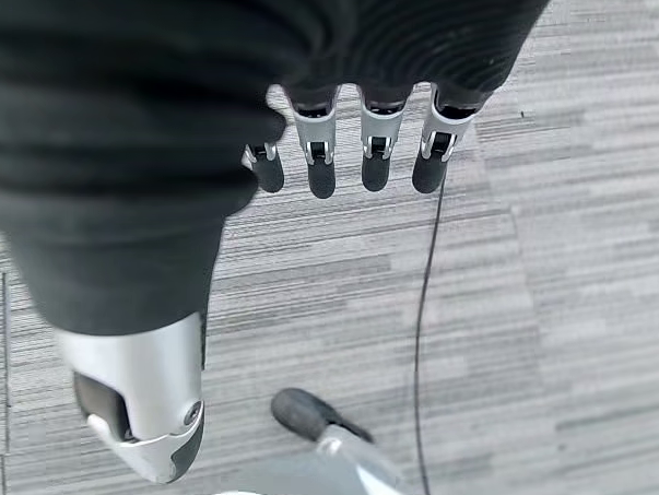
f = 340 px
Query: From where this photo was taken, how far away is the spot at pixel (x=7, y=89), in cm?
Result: 3.9 cm.
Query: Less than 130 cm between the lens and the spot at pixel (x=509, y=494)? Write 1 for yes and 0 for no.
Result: 1
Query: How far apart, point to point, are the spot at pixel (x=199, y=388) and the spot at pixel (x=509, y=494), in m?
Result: 0.617 m.
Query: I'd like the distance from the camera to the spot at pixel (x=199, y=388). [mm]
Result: 83 mm.
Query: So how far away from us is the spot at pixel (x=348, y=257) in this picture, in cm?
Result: 56.9 cm.
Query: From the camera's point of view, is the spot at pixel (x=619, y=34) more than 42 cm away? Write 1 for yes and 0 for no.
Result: 1
